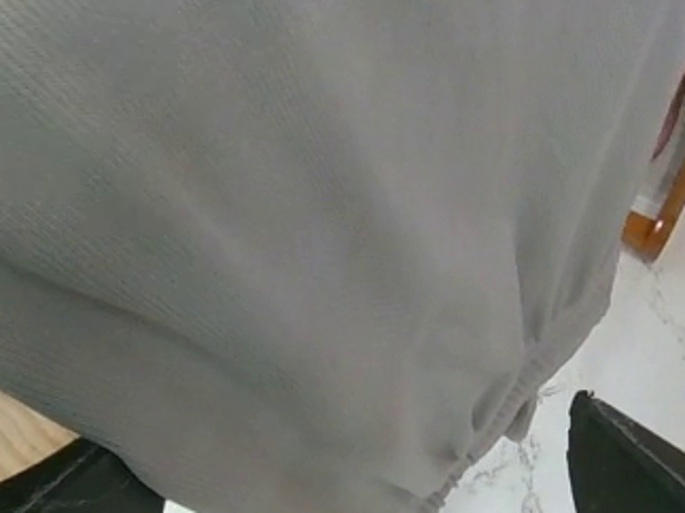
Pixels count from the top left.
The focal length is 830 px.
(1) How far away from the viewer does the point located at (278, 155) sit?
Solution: Approx. 0.117 m.
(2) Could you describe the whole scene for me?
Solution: A large piece of grey fabric with a gathered edge fills most of the view. Dark gripper tips show at the bottom corners, and behind the cloth there is a pale, veined surface. Bits of wood-coloured material are visible at the lower left and the right edge.
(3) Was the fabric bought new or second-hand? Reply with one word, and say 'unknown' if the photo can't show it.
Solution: Unknown
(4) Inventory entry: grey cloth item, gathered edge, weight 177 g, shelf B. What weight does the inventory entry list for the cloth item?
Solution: The entry lists a weight of 177 g.
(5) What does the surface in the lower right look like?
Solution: White with grey marble-like veins
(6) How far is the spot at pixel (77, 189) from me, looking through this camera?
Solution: Approx. 0.096 m.
